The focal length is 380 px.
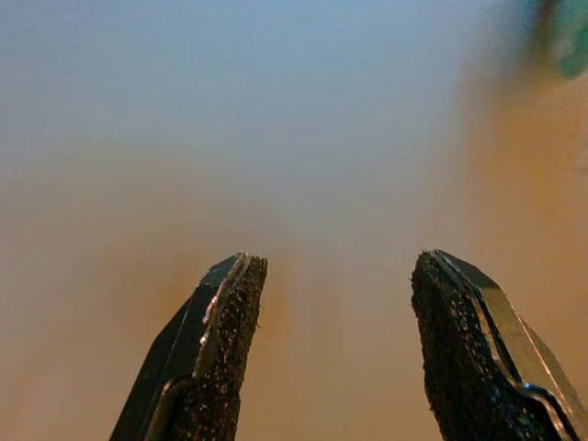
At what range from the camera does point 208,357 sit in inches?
2.77

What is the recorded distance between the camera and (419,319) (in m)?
0.100

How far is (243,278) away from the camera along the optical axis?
9.3 cm

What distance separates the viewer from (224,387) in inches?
3.05

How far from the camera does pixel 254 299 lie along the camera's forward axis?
102 mm

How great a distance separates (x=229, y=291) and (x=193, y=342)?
16 millimetres

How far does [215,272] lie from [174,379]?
0.037 meters

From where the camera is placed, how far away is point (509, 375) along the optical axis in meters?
0.065

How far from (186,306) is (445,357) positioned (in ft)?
0.197

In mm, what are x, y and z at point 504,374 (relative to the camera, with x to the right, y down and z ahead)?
(37, 28, 65)

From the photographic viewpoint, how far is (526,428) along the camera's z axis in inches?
2.40

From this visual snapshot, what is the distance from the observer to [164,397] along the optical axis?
0.207 feet

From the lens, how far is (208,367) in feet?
0.229

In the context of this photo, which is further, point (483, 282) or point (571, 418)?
point (483, 282)

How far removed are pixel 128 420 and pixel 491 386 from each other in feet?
0.213

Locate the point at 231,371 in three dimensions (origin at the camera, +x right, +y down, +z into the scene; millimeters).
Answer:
(-14, 34, 82)

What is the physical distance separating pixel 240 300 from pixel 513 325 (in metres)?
0.058

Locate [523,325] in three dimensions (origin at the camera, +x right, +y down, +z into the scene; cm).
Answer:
(4.4, 2.1, 7.1)
